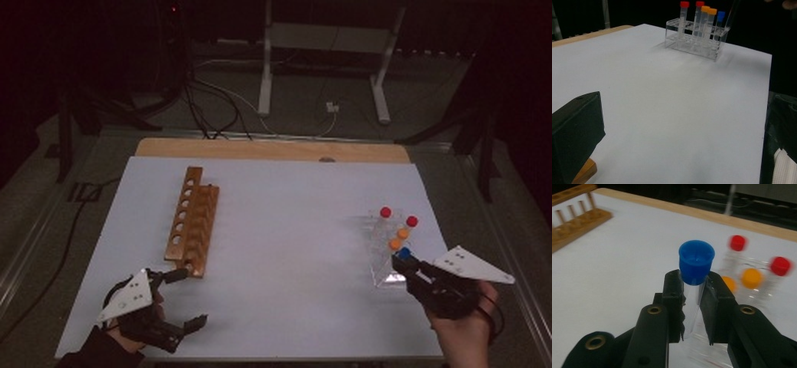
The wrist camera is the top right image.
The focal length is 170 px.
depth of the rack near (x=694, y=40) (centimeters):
45.9
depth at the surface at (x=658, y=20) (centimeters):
126.9
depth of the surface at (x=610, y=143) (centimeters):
19.8
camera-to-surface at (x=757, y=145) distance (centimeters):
22.2
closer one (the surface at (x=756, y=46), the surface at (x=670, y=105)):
surface at (x=670, y=105)
